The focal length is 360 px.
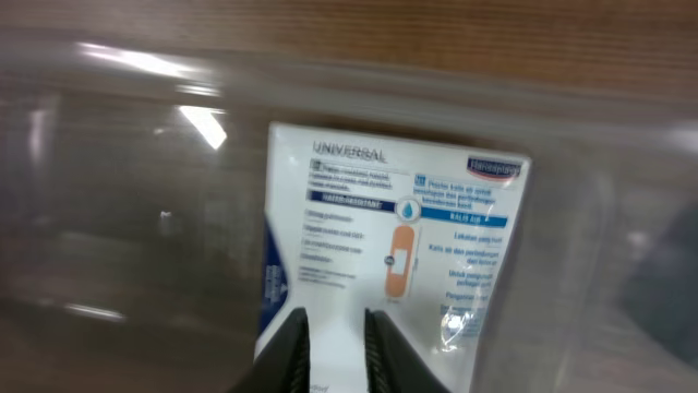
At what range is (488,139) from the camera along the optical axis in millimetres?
144

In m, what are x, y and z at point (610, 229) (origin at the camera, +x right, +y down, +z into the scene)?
(0.109, 0.014, 0.145)

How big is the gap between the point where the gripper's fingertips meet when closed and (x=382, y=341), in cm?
2.4

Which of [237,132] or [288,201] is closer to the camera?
[288,201]

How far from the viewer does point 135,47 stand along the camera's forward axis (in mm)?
154

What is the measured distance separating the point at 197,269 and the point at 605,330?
0.188 metres

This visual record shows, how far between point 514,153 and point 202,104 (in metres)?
0.134

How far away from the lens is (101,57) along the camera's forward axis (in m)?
0.157

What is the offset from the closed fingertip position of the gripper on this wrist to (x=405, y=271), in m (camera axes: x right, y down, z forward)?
(0.019, -0.010, 0.019)

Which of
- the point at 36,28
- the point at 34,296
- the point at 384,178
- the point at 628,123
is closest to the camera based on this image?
the point at 384,178

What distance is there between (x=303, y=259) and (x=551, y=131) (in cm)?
11.0

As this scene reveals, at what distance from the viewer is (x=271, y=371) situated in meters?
0.060

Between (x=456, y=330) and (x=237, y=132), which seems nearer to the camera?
(x=456, y=330)

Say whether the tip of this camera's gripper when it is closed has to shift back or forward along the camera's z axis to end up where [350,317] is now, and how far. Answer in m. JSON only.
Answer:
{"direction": "forward", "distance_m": 0.024}

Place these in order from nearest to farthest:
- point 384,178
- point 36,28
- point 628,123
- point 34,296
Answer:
point 384,178 → point 628,123 → point 36,28 → point 34,296

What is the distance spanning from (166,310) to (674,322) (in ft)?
0.761

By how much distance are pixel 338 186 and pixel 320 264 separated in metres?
0.027

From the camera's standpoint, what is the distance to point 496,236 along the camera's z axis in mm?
111

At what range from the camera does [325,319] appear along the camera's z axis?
0.120 metres

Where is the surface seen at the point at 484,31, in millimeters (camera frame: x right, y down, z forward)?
(54, -64, 137)

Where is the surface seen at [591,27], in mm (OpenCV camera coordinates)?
(93, -63, 133)

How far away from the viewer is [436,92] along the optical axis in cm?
14.3

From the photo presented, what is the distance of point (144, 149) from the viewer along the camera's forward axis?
0.163m

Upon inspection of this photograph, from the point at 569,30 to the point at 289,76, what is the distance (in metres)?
0.111

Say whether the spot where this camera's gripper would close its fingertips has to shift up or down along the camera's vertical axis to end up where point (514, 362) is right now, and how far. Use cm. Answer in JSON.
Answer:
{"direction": "down", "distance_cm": 4.2}

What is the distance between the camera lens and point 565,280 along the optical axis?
151mm
